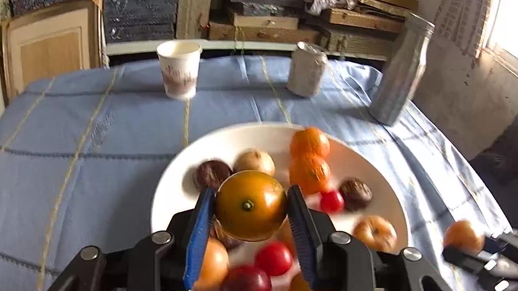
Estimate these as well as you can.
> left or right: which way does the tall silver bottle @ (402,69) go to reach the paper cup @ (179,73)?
left
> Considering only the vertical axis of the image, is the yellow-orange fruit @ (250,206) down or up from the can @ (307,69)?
down
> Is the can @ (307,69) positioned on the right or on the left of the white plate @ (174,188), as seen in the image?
right
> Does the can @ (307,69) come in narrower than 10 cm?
yes
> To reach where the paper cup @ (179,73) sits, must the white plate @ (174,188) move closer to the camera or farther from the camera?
farther
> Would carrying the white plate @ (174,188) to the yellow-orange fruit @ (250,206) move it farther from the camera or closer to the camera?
closer
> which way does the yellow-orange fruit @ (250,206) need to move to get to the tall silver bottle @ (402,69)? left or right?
right
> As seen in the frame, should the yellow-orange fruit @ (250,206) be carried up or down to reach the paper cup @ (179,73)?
up
